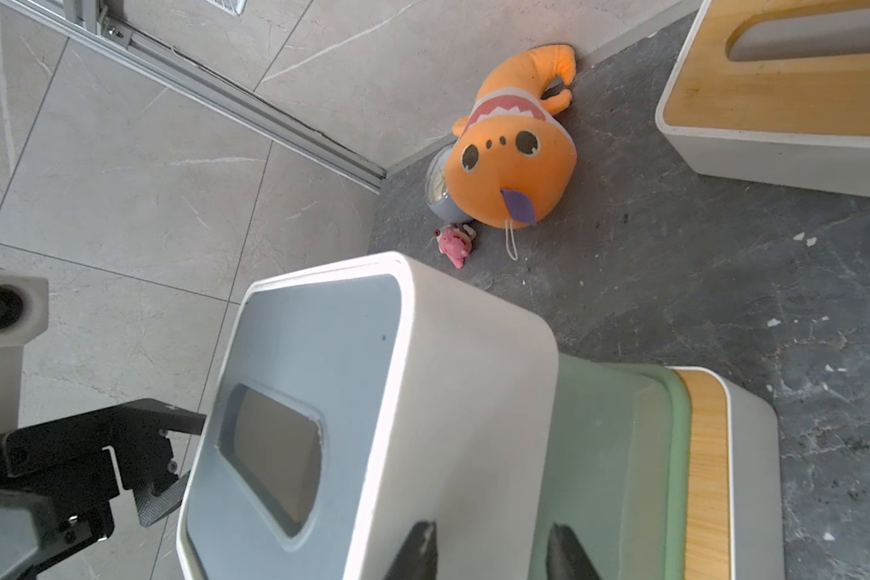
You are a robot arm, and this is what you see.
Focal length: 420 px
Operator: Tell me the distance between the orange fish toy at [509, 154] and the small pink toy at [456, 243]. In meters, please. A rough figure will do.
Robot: 0.15 m
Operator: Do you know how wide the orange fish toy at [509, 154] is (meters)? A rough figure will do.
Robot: 0.11 m
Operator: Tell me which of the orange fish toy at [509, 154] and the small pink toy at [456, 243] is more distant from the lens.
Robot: the small pink toy
